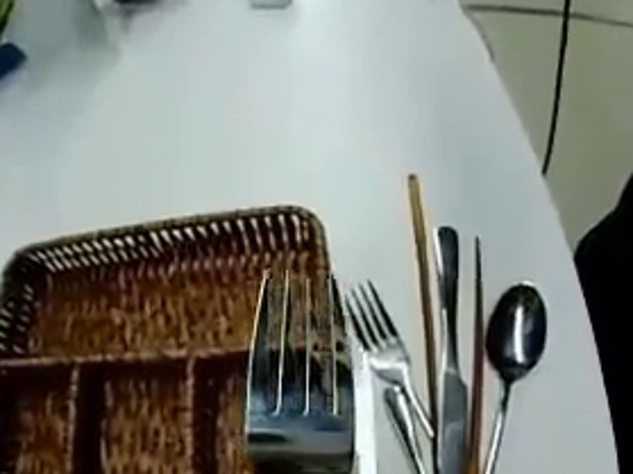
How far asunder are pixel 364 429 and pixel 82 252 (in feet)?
0.82

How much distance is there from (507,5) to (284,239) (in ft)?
6.26

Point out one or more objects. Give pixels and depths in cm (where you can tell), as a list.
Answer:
- spoon [516,327]: 29.2 cm
- table [341,53]: 48.5 cm
- brown wicker tray [35,416]: 30.2 cm
- silver fork [300,386]

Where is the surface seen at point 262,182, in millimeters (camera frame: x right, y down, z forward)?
(-45, -46, 400)

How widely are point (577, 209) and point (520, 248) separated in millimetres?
1057

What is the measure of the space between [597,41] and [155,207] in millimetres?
1957

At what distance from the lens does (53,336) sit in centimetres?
33.6

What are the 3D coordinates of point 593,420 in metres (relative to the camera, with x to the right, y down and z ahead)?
(0.195, 0.118, 0.275)

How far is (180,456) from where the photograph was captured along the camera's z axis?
280 millimetres

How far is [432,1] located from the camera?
1.754ft

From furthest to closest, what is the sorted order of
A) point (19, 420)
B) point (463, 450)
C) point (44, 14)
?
1. point (44, 14)
2. point (19, 420)
3. point (463, 450)

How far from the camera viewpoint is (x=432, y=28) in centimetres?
50.1

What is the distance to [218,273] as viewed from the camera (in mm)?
351

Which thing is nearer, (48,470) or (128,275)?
(48,470)

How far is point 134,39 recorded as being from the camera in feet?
1.81

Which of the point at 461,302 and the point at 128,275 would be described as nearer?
the point at 461,302

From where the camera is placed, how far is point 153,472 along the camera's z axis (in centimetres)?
27.7

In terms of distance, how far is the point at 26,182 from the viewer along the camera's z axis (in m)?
0.44
